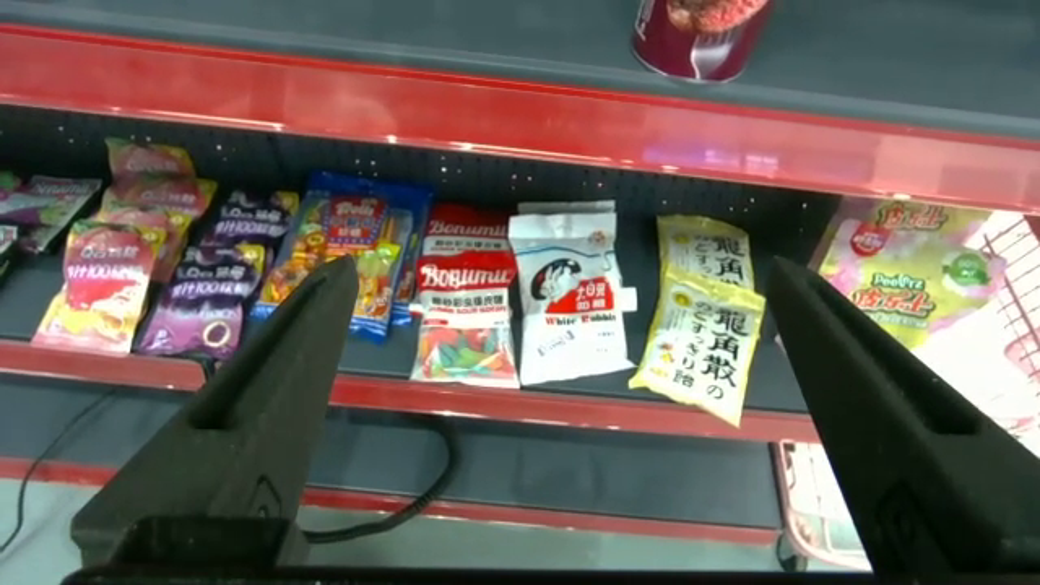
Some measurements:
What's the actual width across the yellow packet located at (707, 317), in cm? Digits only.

12

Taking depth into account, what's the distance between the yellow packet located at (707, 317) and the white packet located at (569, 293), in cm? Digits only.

18

